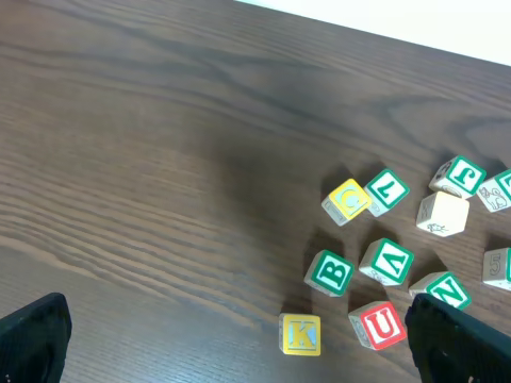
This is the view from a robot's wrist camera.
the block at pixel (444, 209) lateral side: Right.
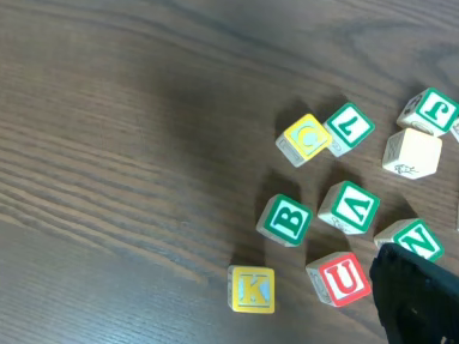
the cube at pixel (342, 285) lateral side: Right.
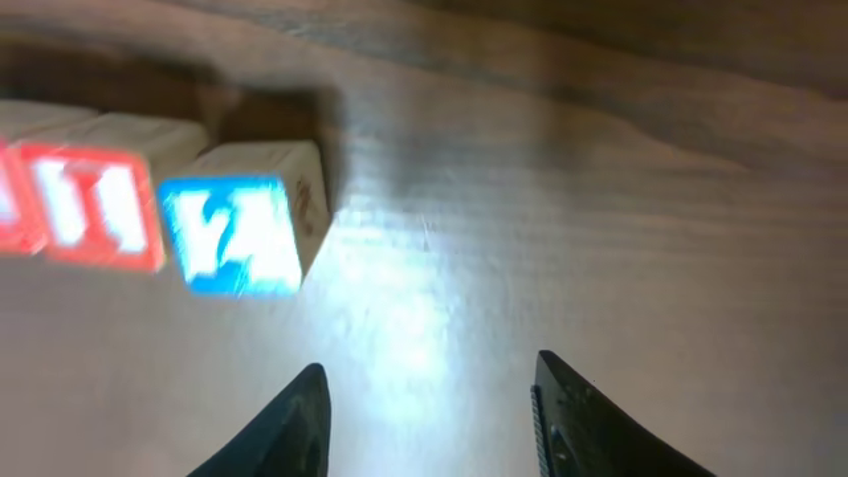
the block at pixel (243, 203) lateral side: Left.
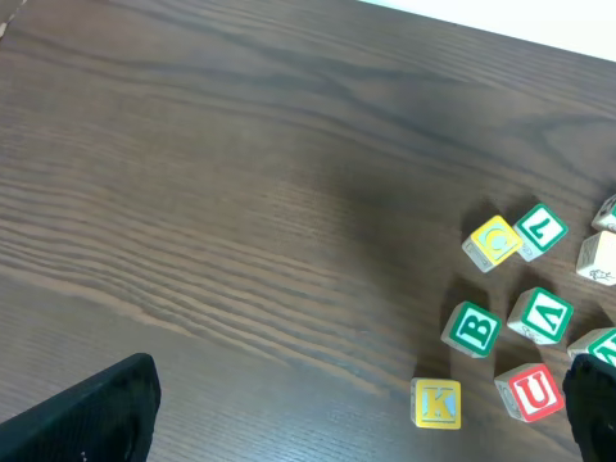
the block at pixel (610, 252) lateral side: Right.
